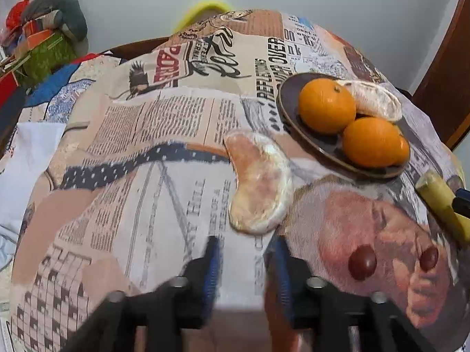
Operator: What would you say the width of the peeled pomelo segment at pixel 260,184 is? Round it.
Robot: roughly 4 centimeters
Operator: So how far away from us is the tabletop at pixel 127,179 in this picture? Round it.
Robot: roughly 16 centimeters
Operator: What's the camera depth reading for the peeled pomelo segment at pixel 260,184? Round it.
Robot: roughly 16 centimeters
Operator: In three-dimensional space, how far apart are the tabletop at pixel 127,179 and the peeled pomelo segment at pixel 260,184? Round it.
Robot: roughly 11 centimeters
